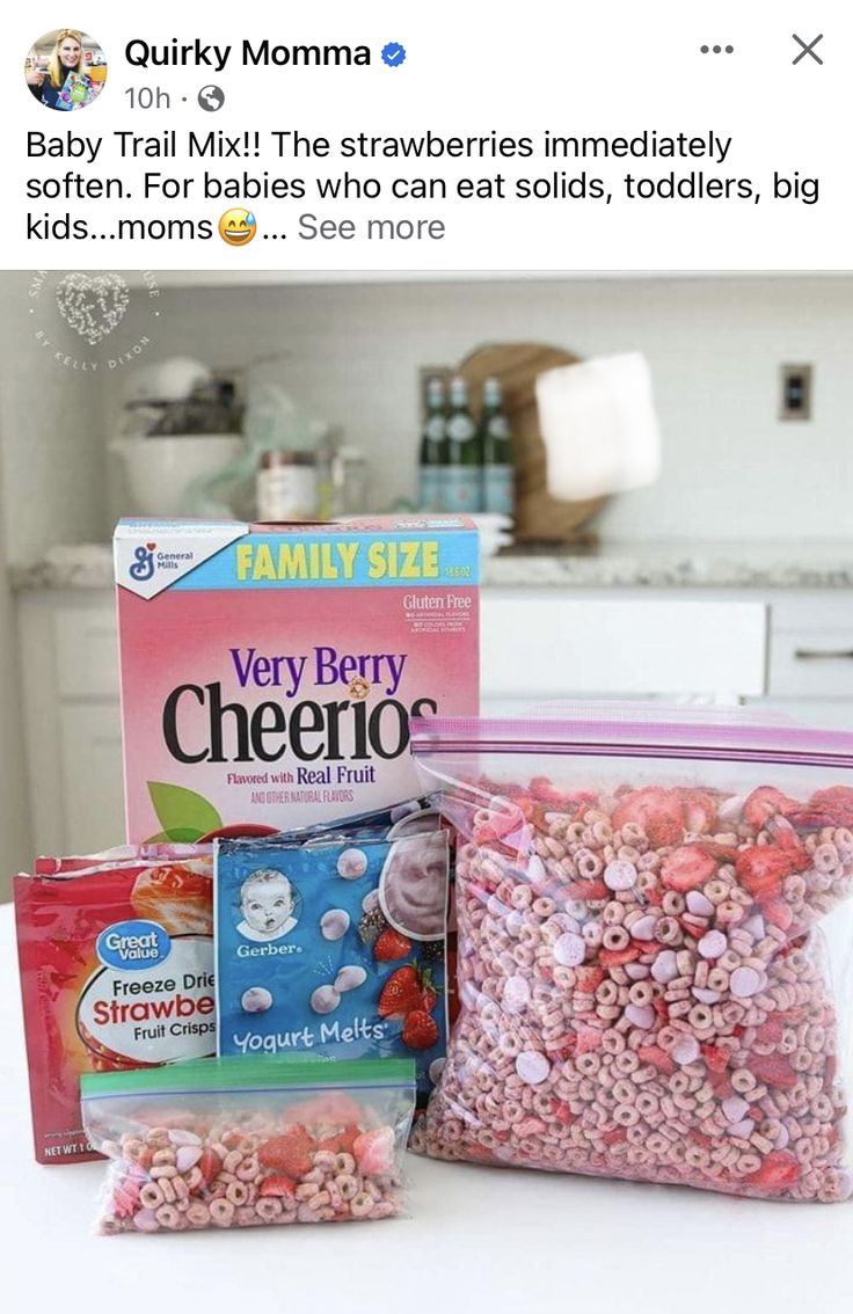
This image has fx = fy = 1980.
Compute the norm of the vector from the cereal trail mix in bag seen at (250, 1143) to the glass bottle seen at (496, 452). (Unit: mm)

Approx. 2643 mm.

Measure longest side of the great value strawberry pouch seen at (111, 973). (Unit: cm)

Approx. 17.7 cm.

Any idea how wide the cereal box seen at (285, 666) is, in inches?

Approx. 8.7 in.

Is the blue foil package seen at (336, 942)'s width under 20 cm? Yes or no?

Yes.

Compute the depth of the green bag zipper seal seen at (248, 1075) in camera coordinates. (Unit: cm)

Approx. 102.8 cm.

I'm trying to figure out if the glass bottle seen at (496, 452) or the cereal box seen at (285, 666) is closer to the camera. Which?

The cereal box.

